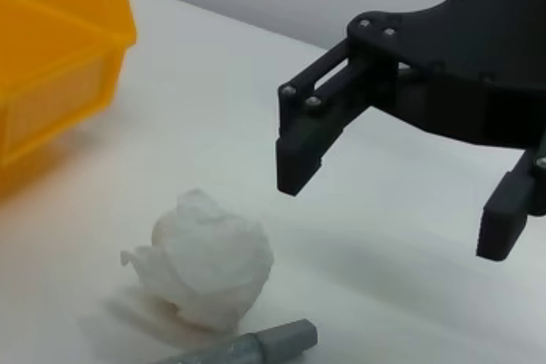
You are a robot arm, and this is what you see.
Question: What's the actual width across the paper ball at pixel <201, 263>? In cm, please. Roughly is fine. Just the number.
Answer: 5

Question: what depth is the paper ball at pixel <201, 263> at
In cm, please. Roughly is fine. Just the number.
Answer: 35

